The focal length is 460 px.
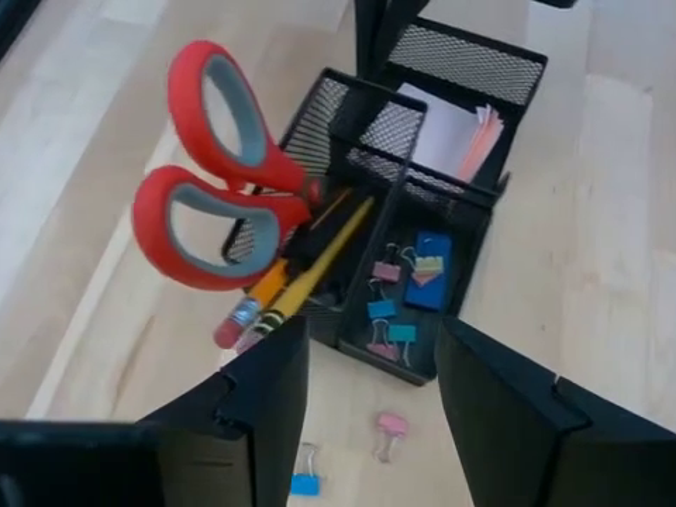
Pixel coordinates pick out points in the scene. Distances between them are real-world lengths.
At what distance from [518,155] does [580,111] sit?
0.199 feet

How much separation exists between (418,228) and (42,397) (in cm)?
24.3

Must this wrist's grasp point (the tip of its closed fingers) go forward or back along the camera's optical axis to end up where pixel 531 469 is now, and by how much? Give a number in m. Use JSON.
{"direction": "back", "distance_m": 0.046}

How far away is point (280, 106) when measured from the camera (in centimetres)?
32.9

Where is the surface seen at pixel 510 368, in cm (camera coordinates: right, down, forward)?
(2.9, 1.9, 7.7)

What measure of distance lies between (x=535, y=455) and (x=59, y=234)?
1.021ft

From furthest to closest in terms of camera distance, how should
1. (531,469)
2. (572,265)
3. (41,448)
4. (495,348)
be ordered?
1. (572,265)
2. (495,348)
3. (531,469)
4. (41,448)

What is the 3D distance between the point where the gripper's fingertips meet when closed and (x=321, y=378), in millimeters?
162

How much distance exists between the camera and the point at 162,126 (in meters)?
0.321

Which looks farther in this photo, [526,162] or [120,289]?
[526,162]

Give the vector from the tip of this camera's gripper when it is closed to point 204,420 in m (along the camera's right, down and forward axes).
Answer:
(-0.025, 0.002, -0.051)

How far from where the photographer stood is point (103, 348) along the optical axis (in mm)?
265

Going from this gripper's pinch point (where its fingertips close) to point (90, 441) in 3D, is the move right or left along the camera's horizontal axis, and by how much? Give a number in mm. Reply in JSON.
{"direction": "left", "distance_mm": 27}

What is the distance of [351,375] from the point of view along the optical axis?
0.861ft

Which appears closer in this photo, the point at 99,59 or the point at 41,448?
the point at 41,448

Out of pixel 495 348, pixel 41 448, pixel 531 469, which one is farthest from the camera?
pixel 495 348

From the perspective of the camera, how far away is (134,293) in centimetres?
27.8

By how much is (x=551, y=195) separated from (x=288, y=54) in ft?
0.709

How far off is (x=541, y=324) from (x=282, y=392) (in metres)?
0.240

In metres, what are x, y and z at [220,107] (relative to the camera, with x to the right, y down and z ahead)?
(-0.085, -0.105, 0.328)

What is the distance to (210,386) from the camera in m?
0.069

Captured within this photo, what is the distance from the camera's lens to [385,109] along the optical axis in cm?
23.5

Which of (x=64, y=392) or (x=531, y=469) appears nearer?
(x=531, y=469)

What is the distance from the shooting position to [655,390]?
0.855ft

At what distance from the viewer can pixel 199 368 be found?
0.263 meters

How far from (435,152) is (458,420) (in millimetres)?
237

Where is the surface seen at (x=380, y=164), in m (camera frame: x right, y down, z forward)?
(0.024, -0.049, 0.253)
